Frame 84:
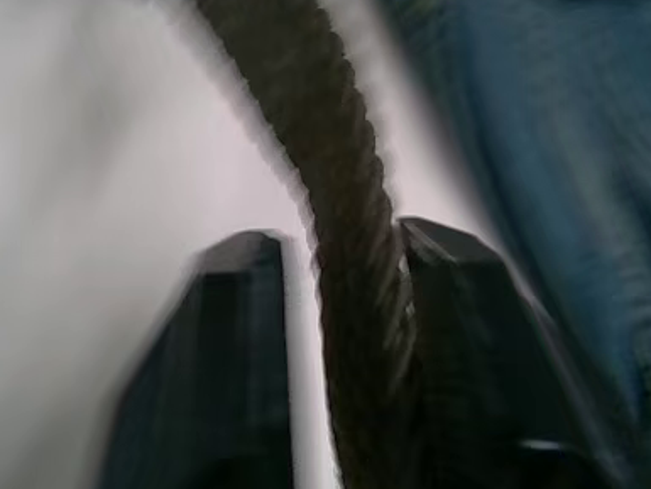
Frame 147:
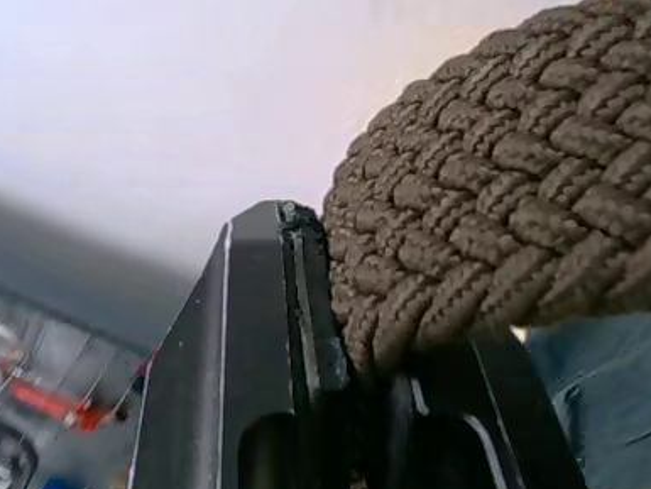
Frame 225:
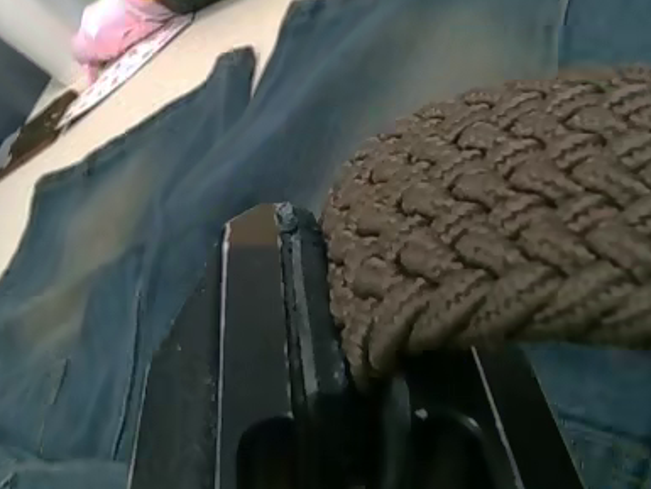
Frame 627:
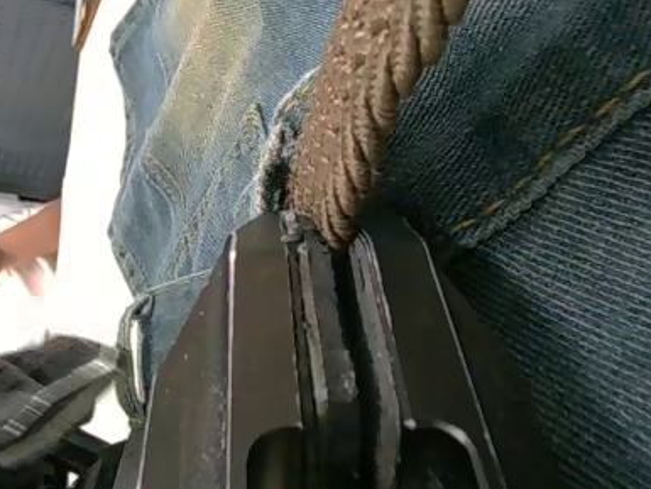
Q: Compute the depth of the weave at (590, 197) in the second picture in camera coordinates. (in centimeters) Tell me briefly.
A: Approximately 6.1 centimetres.
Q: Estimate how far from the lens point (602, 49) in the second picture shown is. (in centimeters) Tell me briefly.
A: I'd say 6.5 centimetres.
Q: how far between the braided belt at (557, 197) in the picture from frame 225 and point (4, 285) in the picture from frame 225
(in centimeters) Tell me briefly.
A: Roughly 56.6 centimetres in a straight line.
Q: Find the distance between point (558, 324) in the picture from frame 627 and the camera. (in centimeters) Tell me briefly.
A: It's roughly 8.5 centimetres from the lens.
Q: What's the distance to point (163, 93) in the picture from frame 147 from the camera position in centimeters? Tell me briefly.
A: Looks like 80.4 centimetres.
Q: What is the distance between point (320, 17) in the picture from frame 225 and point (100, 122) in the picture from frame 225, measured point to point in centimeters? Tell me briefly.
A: About 31.4 centimetres.
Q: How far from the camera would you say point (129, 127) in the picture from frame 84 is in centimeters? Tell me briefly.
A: Estimated at 18.2 centimetres.
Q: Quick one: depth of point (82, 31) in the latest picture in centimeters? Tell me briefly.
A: Looks like 71.4 centimetres.
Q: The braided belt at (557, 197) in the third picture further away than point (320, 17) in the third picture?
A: No.
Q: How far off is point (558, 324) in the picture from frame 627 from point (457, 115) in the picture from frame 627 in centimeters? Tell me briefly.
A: 3.3 centimetres or so.
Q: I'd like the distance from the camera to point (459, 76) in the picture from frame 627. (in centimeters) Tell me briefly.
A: Close to 9.8 centimetres.
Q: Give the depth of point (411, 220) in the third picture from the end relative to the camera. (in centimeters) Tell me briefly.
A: I'd estimate 6.6 centimetres.
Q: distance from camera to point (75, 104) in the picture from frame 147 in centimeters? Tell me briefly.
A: Approximately 85.8 centimetres.
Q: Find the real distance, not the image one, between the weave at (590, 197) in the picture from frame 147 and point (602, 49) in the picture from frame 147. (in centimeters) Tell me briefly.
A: That's roughly 1.6 centimetres.
